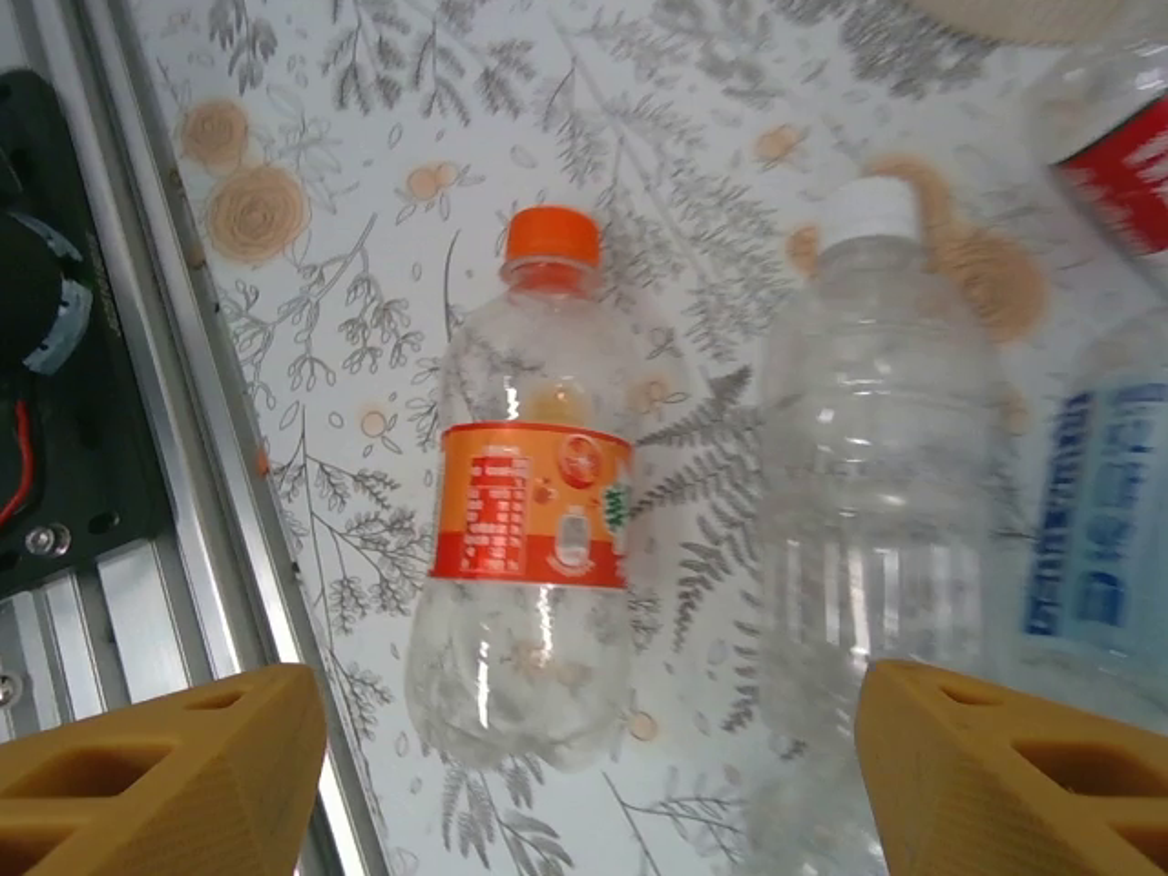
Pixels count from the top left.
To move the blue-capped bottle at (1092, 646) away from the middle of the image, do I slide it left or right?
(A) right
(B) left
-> (A) right
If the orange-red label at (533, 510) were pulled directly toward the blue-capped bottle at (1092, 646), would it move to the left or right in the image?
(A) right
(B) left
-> (A) right
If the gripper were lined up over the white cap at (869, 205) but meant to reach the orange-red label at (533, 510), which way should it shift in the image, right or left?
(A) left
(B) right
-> (A) left
